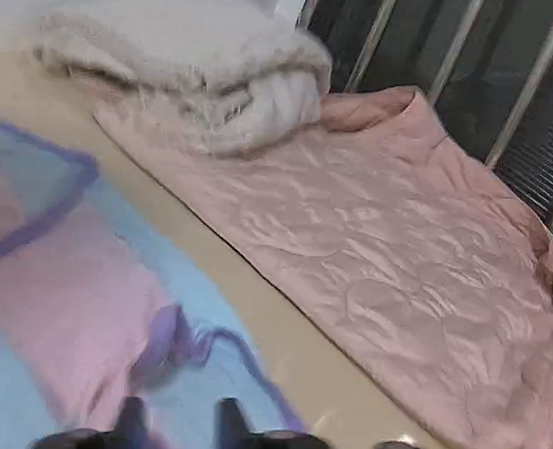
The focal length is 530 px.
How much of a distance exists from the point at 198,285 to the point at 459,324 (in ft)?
0.75

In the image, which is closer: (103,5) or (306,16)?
(103,5)

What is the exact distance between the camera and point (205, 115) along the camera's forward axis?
506 millimetres

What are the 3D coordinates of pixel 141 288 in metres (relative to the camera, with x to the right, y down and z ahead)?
(-0.079, 0.037, 0.305)

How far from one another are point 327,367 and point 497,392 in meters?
0.15

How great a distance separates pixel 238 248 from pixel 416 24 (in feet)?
2.03

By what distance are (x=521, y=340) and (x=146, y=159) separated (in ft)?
1.24

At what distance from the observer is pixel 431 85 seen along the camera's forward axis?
0.81 meters

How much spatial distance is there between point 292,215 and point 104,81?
28.1 cm

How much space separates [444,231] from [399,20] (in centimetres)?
42.2

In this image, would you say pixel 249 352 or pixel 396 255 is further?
pixel 396 255

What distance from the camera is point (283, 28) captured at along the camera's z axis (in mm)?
638

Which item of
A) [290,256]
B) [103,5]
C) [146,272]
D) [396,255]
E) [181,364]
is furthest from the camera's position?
[103,5]

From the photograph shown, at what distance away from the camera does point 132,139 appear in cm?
47.8

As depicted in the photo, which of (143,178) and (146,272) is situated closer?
(146,272)

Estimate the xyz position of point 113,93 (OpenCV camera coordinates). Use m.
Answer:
(-0.176, -0.150, 0.565)

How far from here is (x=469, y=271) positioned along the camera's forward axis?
53.2cm

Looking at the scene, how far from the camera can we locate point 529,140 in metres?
0.76

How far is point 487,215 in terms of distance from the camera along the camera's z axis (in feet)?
2.41

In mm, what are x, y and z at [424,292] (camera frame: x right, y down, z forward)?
(128, 56, 446)

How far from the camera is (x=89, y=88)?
1.866ft

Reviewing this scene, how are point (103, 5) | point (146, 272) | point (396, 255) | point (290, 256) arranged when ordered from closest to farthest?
point (146, 272) < point (290, 256) < point (396, 255) < point (103, 5)

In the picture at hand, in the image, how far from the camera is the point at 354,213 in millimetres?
529
